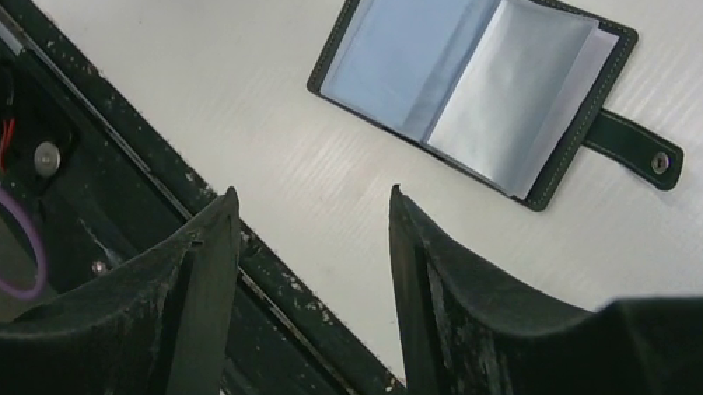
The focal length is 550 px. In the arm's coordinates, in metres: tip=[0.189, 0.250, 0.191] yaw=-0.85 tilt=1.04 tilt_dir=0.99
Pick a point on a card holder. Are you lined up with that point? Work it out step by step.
Card holder: pixel (622, 140)
Spot straight below the gripper: (458, 201)
Error right in the image ≈ 0.085 m
Error up in the image ≈ 0.030 m
Image right, in the arm's axes = (cos(yaw), sin(yaw)) = (cos(-0.85), sin(-0.85)) = (0.660, -0.751)
Image up, in the arm's axes = (-sin(yaw), cos(yaw)) = (0.751, 0.660)
Move = error right × image right + error up × image up = 0.085 × (0.660, -0.751) + 0.030 × (0.751, 0.660) = (0.079, -0.044) m
New position = tip + move = (0.189, 0.250) + (0.079, -0.044) = (0.268, 0.206) m
Distance to move = √(0.079² + (-0.044)²) = 0.090 m
Lined up (within 0.02 m)? 0.090 ≥ 0.02, so no
